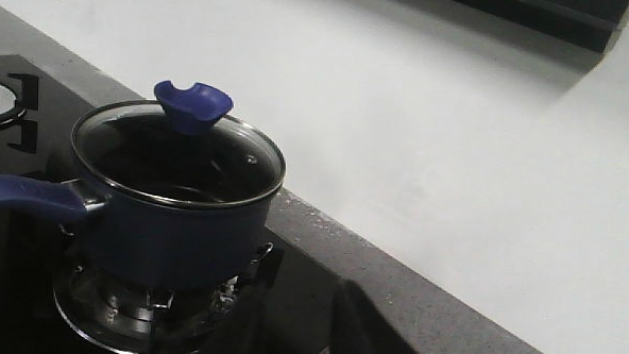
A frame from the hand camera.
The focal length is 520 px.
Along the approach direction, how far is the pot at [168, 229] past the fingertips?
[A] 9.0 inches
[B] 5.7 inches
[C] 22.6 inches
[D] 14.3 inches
[A]
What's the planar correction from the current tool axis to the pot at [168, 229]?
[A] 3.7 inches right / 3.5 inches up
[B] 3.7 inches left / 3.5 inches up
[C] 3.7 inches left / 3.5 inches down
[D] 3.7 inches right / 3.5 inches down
[C]
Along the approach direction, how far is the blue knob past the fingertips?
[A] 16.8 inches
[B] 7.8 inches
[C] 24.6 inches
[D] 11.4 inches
[D]
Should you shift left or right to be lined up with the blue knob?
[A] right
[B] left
[B]
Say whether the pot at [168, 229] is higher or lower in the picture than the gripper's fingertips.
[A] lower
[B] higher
[B]
